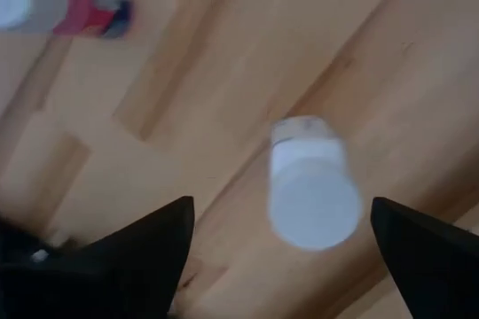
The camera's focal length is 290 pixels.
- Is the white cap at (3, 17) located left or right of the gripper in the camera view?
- Left.
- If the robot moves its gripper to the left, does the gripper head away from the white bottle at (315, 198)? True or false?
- True.
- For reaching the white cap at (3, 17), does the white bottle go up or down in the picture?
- Up.
